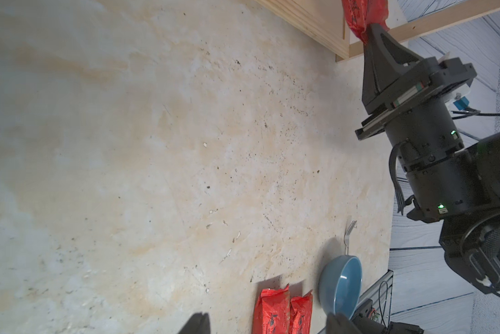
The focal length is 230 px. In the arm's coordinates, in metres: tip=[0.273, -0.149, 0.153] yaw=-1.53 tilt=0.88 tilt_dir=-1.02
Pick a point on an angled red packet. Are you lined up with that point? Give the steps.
Angled red packet: at (271, 320)
Where the gripper would land if lowered vertically: (139, 244)
Error right in the picture ≈ 0.145 m
Error up in the picture ≈ -0.121 m
Picture right, in the arm's axes = (cos(yaw), sin(yaw)) = (cos(-1.53), sin(-1.53)) = (0.041, -0.999)
Picture up, in the arm's axes = (-sin(yaw), cos(yaw)) = (0.999, 0.041)
Move = error right × picture right + error up × picture up = 0.145 × (0.041, -0.999) + (-0.121) × (0.999, 0.041) = (-0.115, -0.150) m
Target = tip + move = (0.273, -0.149) + (-0.115, -0.150) = (0.158, -0.299) m
Distance to move = √((-0.115)² + (-0.150)²) = 0.189 m
Lined up (within 0.02 m)? 0.189 ≥ 0.02, so no
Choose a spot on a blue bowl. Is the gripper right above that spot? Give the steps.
Blue bowl: at (334, 277)
Where the gripper would land if lowered vertically: (139, 244)
Error right in the picture ≈ 0.292 m
Error up in the picture ≈ -0.113 m
Picture right, in the arm's axes = (cos(yaw), sin(yaw)) = (cos(-1.53), sin(-1.53)) = (0.041, -0.999)
Picture up, in the arm's axes = (-sin(yaw), cos(yaw)) = (0.999, 0.041)
Move = error right × picture right + error up × picture up = 0.292 × (0.041, -0.999) + (-0.113) × (0.999, 0.041) = (-0.101, -0.296) m
Target = tip + move = (0.273, -0.149) + (-0.101, -0.296) = (0.172, -0.445) m
Distance to move = √((-0.101)² + (-0.296)²) = 0.313 m
Lined up (within 0.02 m)? 0.313 ≥ 0.02, so no
